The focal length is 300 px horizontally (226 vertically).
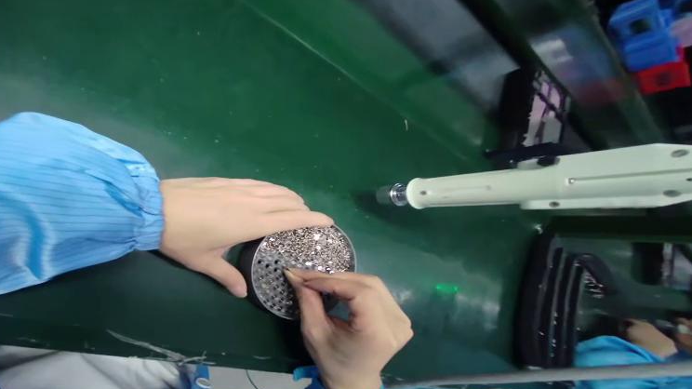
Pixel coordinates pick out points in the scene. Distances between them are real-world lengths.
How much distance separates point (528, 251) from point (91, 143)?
708 mm

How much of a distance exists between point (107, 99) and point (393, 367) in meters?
0.460

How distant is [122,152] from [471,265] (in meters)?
0.507

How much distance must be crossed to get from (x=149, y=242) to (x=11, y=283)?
8.2 cm

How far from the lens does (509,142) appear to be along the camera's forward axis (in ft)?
2.002

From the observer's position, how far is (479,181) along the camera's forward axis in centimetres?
27.1

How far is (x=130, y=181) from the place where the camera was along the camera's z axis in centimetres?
12.5

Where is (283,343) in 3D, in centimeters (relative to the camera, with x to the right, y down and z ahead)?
(-5.1, 18.0, 25.8)

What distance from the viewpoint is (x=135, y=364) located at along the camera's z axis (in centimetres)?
25.3

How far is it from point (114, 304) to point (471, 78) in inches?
24.02

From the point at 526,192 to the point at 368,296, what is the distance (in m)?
0.135

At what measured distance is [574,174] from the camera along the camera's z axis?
0.245m

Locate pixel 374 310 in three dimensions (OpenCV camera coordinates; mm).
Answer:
(18, 102, 211)

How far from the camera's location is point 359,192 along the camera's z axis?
0.356 m

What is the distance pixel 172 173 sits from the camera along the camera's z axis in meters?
0.200

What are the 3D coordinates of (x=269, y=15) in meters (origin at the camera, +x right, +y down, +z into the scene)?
(-0.072, -0.224, 0.296)

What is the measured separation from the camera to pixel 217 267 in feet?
0.622

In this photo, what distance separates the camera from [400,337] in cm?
21.8
